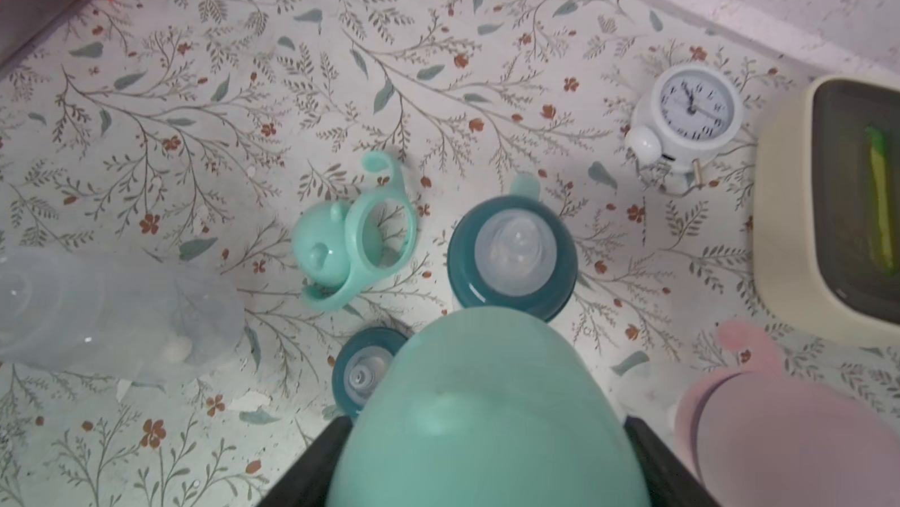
the white alarm clock at x=686, y=117 left-right offset (centimeters) ... right: 17.8
